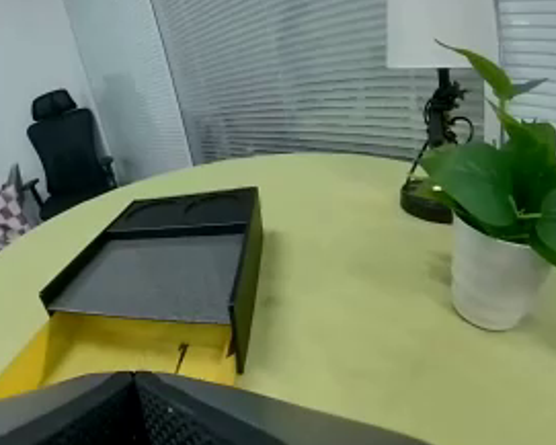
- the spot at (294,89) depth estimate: 88 cm
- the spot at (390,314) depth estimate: 33 cm
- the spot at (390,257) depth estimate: 42 cm
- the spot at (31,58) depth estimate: 152 cm
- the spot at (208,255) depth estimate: 33 cm
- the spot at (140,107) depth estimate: 144 cm
